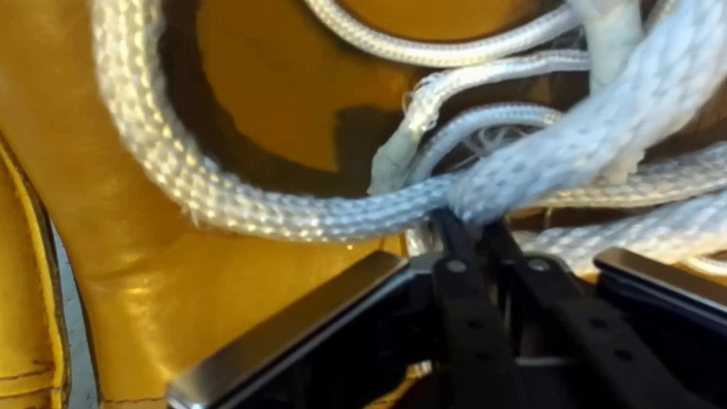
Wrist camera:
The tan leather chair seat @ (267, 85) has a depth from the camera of 14.5 cm.
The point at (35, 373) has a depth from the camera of 17.9 cm.
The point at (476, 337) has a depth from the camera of 9.1 cm.
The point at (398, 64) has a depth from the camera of 14.2 cm.
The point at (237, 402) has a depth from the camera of 8.5 cm.
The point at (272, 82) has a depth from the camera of 14.5 cm.
